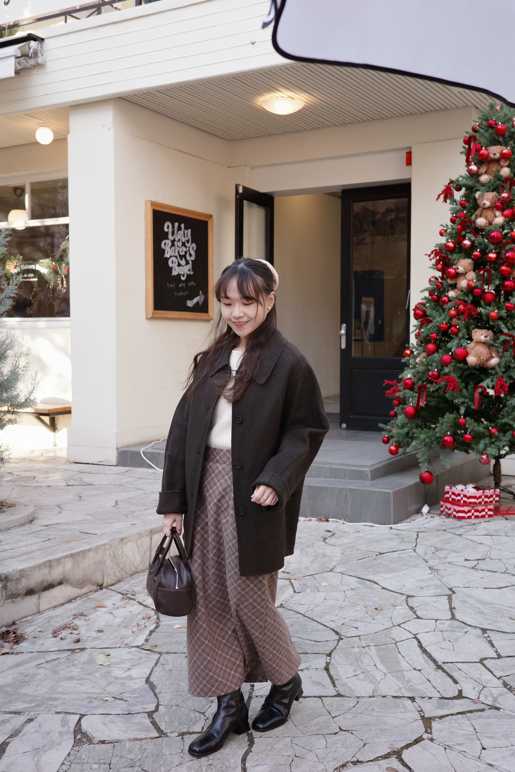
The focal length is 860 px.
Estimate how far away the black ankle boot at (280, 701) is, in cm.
291.0
